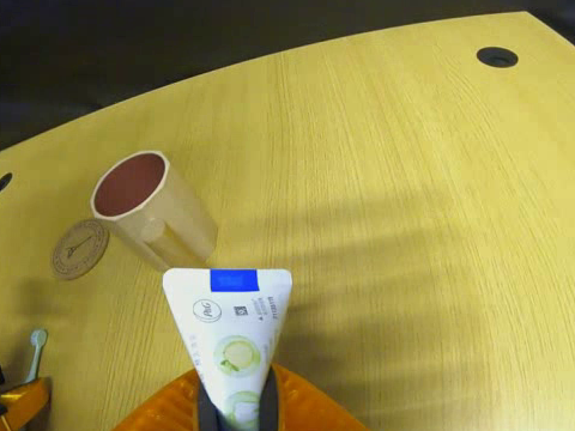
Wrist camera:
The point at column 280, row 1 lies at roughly 17.5 inches from the camera.
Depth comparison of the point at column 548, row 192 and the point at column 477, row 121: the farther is the point at column 477, row 121.
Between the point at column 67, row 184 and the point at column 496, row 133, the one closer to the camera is the point at column 496, row 133.
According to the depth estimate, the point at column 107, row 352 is 12.3 inches from the camera.
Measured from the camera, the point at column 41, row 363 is 12.7 inches away.
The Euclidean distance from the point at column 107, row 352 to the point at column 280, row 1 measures 20.3 inches.
